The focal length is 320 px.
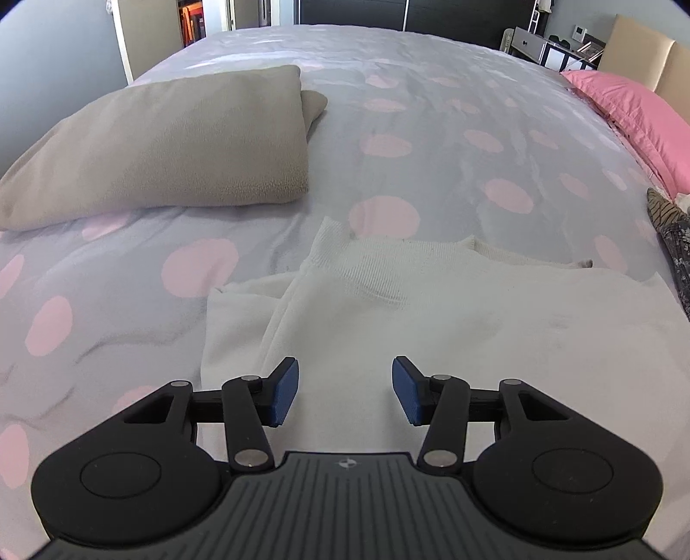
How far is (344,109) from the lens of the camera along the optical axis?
0.47 m

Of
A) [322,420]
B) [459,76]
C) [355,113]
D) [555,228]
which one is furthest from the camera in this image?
[459,76]

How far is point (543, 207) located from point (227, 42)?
1.12m

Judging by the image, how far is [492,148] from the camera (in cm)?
43.8

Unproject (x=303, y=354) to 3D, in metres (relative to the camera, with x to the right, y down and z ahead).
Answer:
(-0.027, 0.041, 0.190)

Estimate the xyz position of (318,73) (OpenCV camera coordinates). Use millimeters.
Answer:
(-64, -453, 576)

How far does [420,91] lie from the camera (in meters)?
0.55

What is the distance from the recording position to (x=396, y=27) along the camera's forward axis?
1.66m

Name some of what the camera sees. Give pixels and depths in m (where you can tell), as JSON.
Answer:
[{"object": "pink pillow", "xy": [638, 116]}, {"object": "white sweatshirt", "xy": [453, 327], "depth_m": 0.226}, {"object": "wide bed", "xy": [431, 129], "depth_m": 0.449}, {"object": "folded beige garment", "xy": [172, 142], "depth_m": 0.278}]

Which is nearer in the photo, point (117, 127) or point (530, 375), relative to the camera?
point (530, 375)

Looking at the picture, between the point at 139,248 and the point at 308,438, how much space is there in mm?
248

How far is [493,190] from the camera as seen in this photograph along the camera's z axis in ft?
1.21

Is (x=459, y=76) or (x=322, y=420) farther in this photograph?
(x=459, y=76)

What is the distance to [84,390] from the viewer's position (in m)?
0.19

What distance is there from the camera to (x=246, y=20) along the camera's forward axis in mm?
2610

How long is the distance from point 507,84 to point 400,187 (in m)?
0.70

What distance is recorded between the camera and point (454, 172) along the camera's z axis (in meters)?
0.38

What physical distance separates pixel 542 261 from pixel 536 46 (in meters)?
1.73
